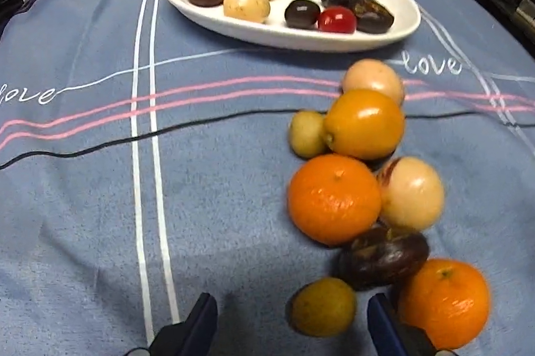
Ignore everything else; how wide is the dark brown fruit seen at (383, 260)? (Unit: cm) 2.7cm
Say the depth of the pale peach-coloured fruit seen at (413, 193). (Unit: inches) 5.6in
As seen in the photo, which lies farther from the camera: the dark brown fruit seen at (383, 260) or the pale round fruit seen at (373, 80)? the pale round fruit
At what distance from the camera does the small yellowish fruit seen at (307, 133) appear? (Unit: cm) 16.3cm
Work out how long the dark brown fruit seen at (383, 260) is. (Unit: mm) 42mm
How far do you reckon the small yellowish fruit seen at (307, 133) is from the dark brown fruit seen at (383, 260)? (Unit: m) 0.081m
